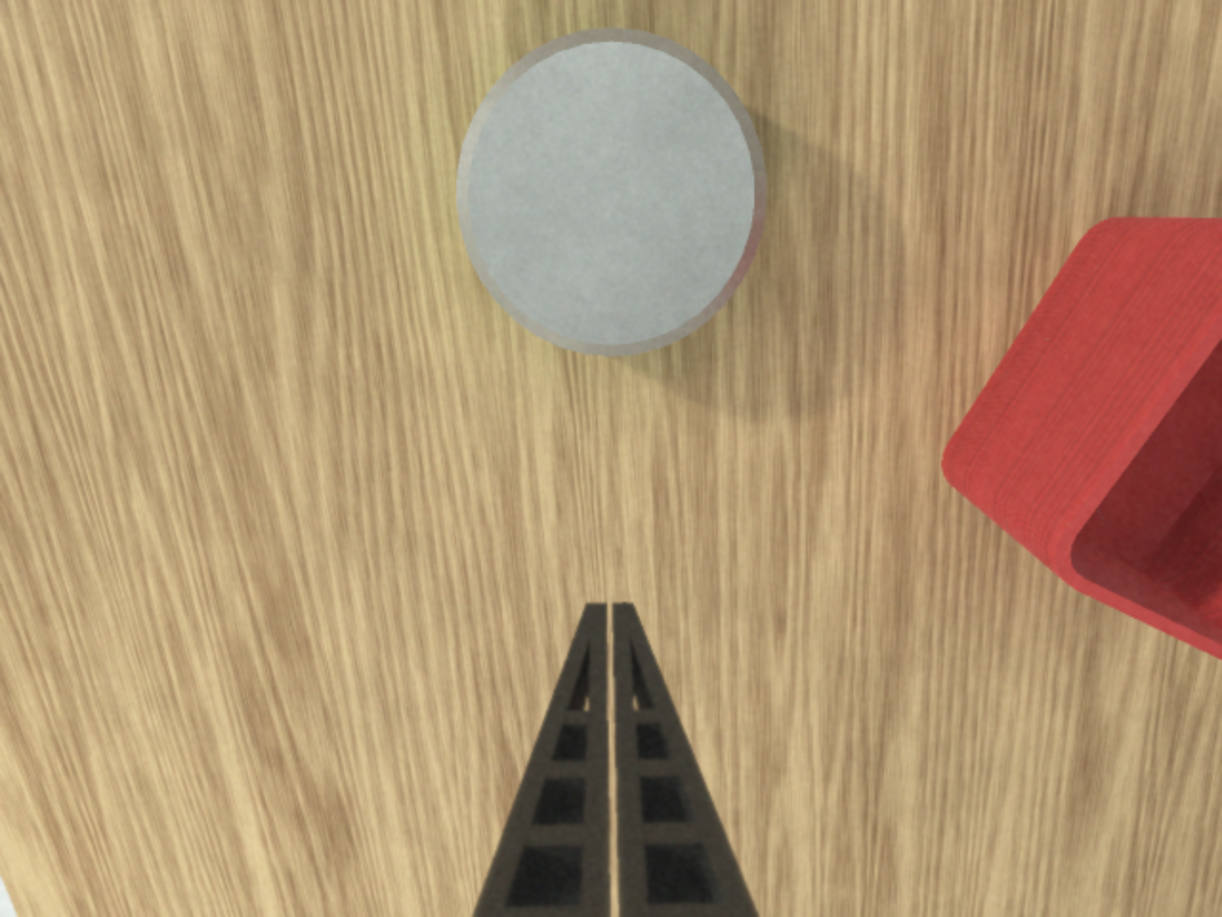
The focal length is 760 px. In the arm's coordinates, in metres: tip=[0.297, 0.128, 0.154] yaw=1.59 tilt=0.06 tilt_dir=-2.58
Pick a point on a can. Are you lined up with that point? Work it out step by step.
Can: pixel (611, 191)
Going straight down, the gripper lands at: (619, 389)
Gap right in the picture ≈ -0.001 m
Gap up in the picture ≈ 0.062 m
Picture right, in the arm's axes = (cos(yaw), sin(yaw)) = (cos(1.59), sin(1.59)) = (-0.019, 1.000)
Picture up, in the arm's axes = (-sin(yaw), cos(yaw)) = (-1.000, -0.019)
Move = gap right · picture right + gap up · picture up = -0.001 · (-0.019, 1.000) + 0.062 · (-1.000, -0.019) = (-0.062, -0.002) m
Goal = tip + move = (0.297, 0.128) + (-0.062, -0.002) = (0.235, 0.126) m
Length of the move = √((-0.062)² + (-0.002)²) = 0.062 m
Lined up (within 0.02 m)? 0.062 ≥ 0.02, so no
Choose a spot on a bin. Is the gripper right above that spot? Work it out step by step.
Bin: pixel (1096, 417)
Going straight down, the gripper lands at: (619, 389)
Gap right in the picture ≈ 0.124 m
Gap up in the picture ≈ 0.005 m, ignoring height (the point only appears below the landing spot because of the viewpoint)
Picture right, in the arm's axes = (cos(yaw), sin(yaw)) = (cos(1.59), sin(1.59)) = (-0.019, 1.000)
Picture up, in the arm's axes = (-sin(yaw), cos(yaw)) = (-1.000, -0.019)
Move = gap right · picture right + gap up · picture up = 0.124 · (-0.019, 1.000) + 0.005 · (-1.000, -0.019) = (-0.007, 0.124) m
Goal = tip + move = (0.297, 0.128) + (-0.007, 0.124) = (0.290, 0.252) m
Length of the move = √((-0.007)² + 0.124²) = 0.124 m
Lined up (within 0.02 m)? 0.124 ≥ 0.02, so no
